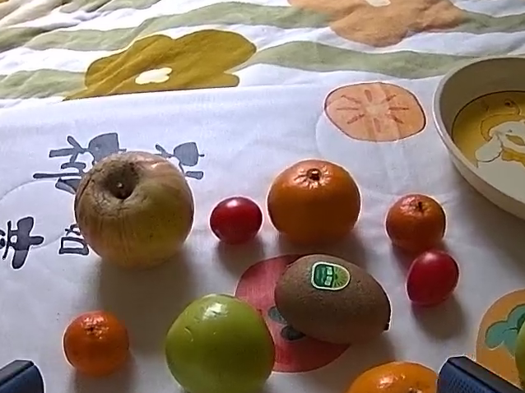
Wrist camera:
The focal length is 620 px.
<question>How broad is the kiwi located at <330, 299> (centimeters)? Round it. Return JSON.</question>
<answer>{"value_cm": 5}</answer>
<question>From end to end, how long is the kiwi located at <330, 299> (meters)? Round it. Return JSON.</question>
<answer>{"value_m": 0.07}</answer>
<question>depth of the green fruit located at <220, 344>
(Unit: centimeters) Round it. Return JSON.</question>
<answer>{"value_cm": 30}</answer>
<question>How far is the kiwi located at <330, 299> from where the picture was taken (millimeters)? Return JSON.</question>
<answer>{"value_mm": 325}</answer>
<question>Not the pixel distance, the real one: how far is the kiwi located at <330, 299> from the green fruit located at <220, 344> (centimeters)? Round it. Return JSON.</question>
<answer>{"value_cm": 7}</answer>
